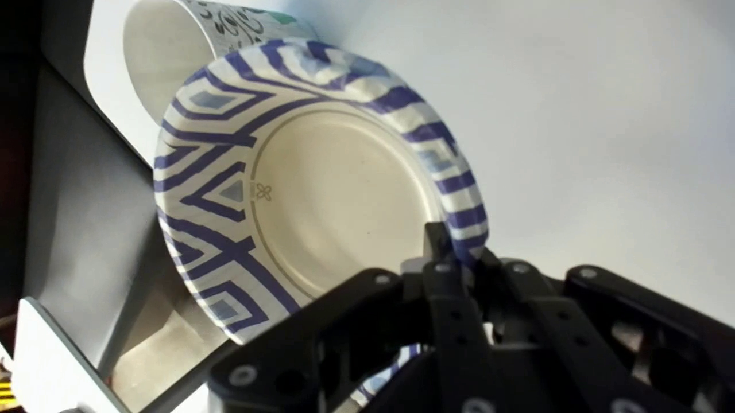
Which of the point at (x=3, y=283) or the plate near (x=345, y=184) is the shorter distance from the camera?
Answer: plate near (x=345, y=184)
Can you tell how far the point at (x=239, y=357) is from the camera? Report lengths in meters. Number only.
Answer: 0.090
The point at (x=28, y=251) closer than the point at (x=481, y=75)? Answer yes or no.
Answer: no
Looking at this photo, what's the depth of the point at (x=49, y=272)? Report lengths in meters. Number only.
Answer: 1.387
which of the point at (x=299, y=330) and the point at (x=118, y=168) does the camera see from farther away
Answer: point at (x=118, y=168)
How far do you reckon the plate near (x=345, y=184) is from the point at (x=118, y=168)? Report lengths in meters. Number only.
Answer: 0.981
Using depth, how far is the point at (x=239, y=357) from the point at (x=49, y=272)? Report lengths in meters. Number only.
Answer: 1.663
